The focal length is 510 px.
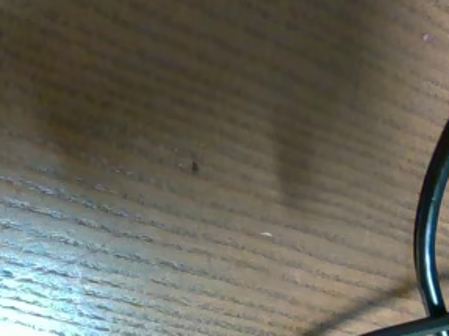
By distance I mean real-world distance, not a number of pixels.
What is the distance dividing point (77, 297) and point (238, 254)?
41 millimetres

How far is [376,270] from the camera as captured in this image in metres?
0.15

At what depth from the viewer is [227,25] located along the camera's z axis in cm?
11.5

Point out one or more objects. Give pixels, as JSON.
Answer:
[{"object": "black cable", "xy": [429, 216]}]

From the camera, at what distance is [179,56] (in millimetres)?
112

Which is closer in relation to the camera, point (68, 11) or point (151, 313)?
point (68, 11)

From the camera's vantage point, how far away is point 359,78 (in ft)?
0.43

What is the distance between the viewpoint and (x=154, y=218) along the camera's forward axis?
118 mm

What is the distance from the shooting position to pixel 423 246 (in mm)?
150

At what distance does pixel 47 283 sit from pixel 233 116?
0.06m

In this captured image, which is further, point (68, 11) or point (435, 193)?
point (435, 193)

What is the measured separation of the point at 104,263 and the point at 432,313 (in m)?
0.10

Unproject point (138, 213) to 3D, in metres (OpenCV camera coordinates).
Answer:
(-0.020, 0.011, 0.116)

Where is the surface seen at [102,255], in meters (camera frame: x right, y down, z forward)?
(-0.029, 0.021, 0.115)

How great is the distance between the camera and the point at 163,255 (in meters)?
0.12

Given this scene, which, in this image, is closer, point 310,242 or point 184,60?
point 184,60

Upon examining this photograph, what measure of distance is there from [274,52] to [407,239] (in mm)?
67

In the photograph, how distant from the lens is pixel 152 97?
0.366 ft
